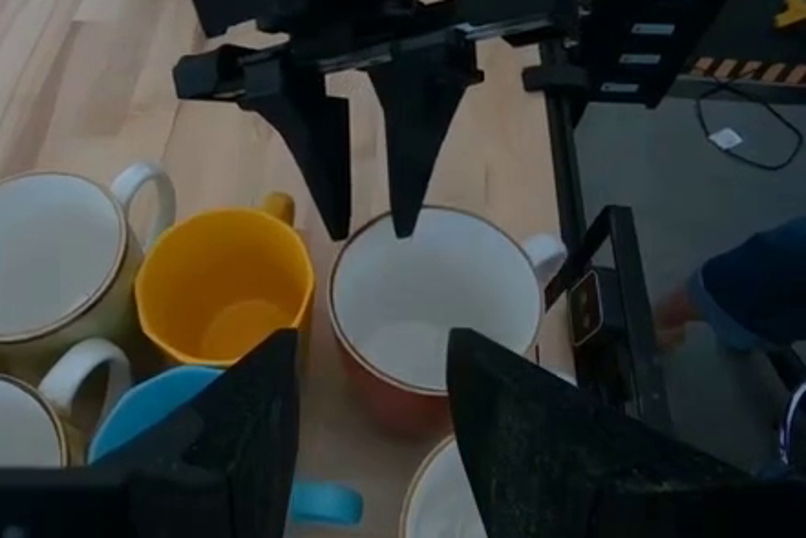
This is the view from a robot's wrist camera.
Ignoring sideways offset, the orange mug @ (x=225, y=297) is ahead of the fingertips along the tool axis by 241 millimeters.
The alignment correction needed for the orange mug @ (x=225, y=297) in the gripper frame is 75 millimeters to the left and 92 millimeters down.
